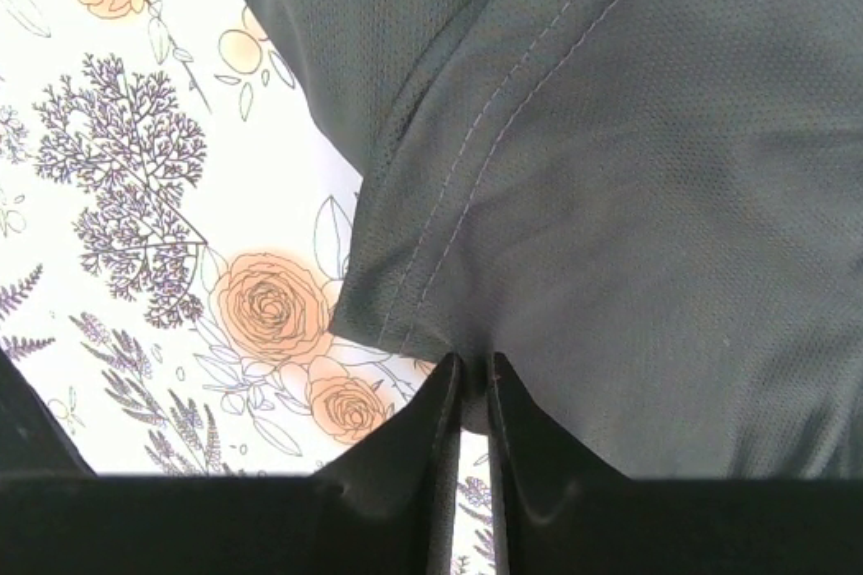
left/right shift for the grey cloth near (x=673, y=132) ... right: 4 cm
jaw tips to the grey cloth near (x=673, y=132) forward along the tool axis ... 3 cm
